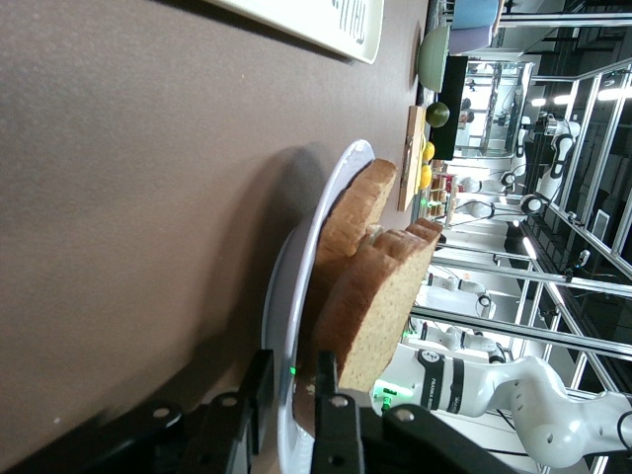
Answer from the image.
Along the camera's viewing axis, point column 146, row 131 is 109 millimeters out.
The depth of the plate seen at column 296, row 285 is 157 millimeters.
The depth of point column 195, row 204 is 137 millimeters.
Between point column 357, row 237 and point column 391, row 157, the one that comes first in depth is point column 357, row 237.
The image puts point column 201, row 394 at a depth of 161 millimeters.
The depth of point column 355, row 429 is 101 millimeters.
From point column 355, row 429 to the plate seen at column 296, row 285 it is 67 millimeters.
